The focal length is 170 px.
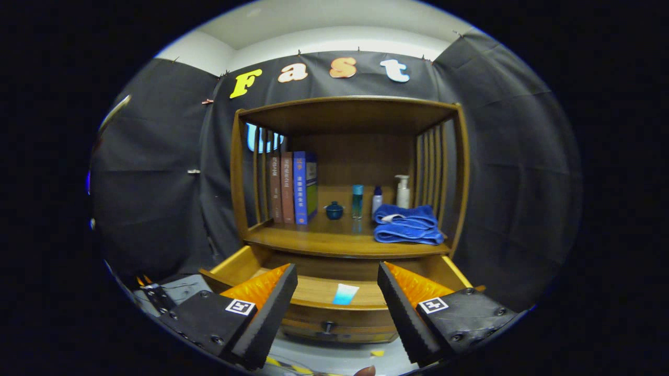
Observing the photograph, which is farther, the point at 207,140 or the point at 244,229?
the point at 207,140

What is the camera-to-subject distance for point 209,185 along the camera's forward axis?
1.068 metres

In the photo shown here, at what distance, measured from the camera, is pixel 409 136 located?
0.623 metres

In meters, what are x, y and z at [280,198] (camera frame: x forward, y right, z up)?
(0.552, -0.193, -0.012)

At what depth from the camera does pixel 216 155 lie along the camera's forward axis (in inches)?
41.78

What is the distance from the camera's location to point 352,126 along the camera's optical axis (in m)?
0.536

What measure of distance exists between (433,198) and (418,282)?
46.3cm

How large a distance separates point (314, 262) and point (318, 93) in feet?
3.625

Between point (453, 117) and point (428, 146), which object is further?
point (428, 146)

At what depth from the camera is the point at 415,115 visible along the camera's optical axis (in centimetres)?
38.0

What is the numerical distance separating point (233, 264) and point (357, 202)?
448mm

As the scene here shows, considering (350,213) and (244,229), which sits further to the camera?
(350,213)

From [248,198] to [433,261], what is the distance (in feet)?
3.801

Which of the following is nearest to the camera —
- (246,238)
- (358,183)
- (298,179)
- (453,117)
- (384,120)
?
(453,117)

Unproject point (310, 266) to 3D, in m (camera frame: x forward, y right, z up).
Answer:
(0.458, -0.083, -0.239)

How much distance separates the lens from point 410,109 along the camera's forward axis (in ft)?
1.116

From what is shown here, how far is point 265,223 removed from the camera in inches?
19.98

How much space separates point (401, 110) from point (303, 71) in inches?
42.41

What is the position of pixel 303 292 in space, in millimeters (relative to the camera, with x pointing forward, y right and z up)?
(345, -83, -269)

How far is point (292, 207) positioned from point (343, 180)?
0.243m

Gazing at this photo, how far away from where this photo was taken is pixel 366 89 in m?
0.906

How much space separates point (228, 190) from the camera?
1.080m

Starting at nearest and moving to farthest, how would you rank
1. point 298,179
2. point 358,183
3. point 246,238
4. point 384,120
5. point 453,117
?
point 453,117, point 246,238, point 384,120, point 298,179, point 358,183
